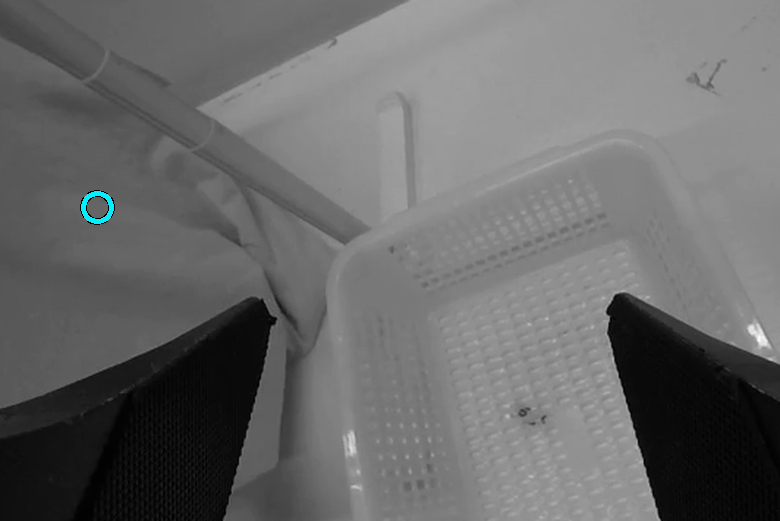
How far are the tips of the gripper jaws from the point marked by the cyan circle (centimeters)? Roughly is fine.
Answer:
About 39 cm.
